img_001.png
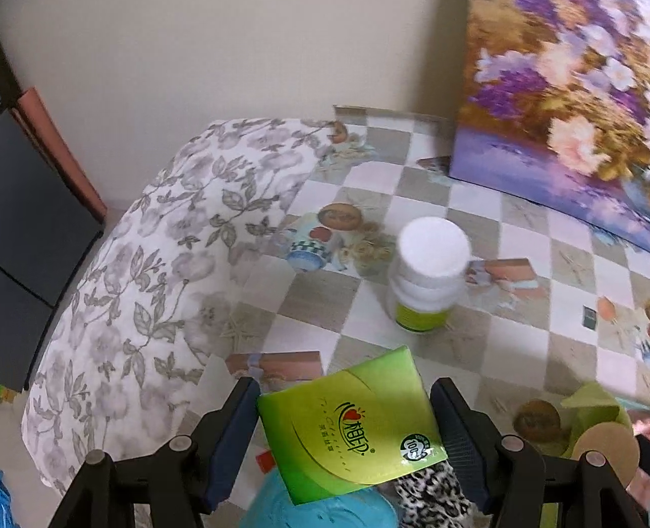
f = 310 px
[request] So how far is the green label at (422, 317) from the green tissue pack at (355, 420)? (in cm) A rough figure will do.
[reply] They're about 15 cm apart.
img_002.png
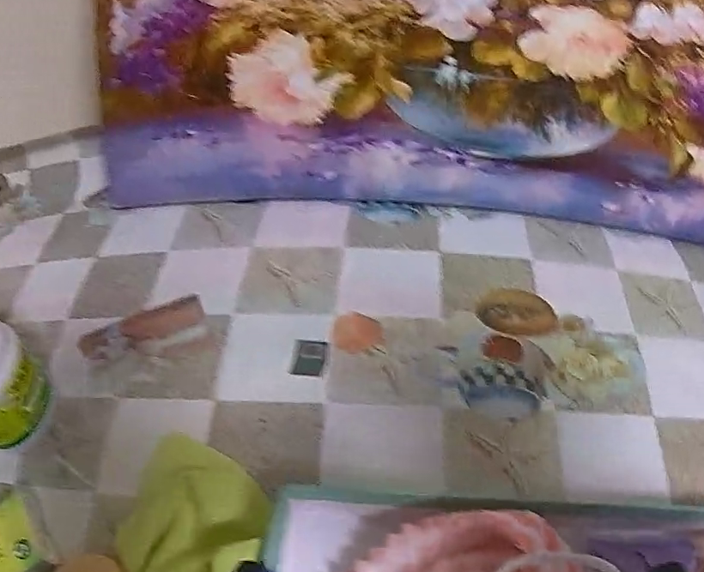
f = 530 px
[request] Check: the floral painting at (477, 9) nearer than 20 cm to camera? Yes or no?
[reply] no
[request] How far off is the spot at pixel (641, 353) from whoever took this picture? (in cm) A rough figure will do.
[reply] Roughly 31 cm from the viewpoint.
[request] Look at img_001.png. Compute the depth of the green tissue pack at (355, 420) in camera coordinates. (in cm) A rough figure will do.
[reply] Around 10 cm.
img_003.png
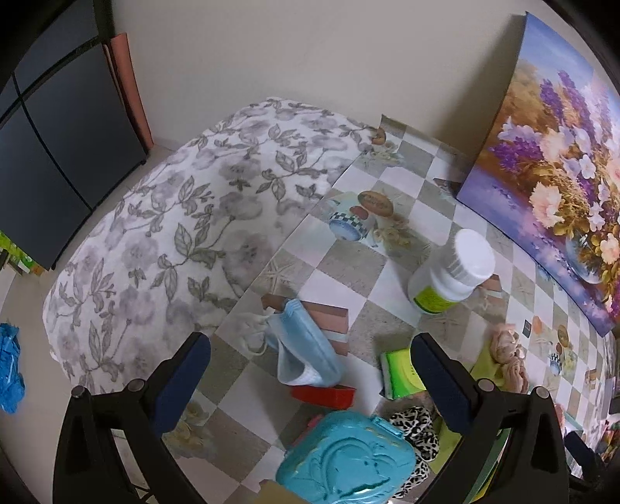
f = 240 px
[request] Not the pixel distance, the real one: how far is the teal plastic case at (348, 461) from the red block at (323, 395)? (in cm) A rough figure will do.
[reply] About 6 cm apart.
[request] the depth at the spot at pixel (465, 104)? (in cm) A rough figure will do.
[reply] Roughly 29 cm.
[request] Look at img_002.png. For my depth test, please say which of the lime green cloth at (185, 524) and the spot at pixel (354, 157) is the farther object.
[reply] The spot at pixel (354, 157), I'd say.
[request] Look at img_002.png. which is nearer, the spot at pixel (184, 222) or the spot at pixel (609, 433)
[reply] The spot at pixel (609, 433) is in front.
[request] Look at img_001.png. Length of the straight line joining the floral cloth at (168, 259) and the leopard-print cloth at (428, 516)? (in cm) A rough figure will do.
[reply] It comes to 40 cm.
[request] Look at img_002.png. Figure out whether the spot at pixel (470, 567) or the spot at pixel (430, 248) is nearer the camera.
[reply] That would be the spot at pixel (470, 567).
